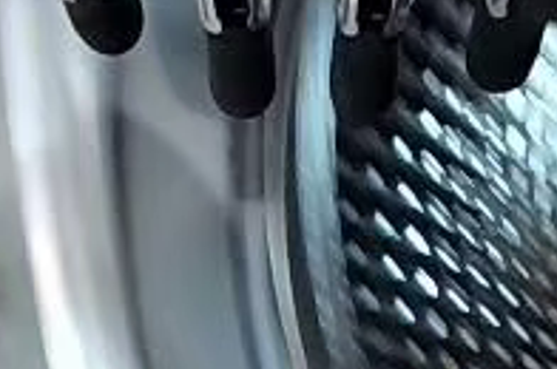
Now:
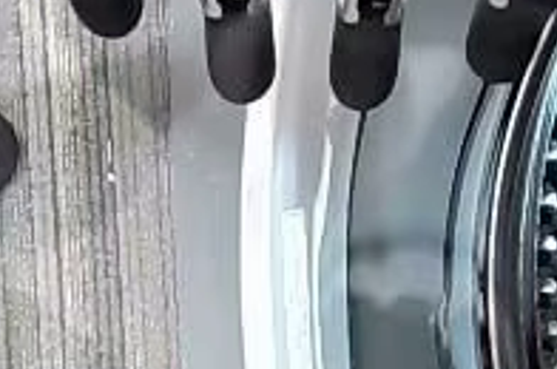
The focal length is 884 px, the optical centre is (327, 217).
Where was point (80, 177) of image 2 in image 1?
out of view
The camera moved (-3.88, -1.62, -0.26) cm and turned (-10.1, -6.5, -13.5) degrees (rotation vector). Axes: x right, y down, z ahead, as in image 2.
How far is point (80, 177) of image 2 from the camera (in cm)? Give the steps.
Same point in image 1: out of view, so can't triangulate
Estimated depth ≈ 60.7 cm
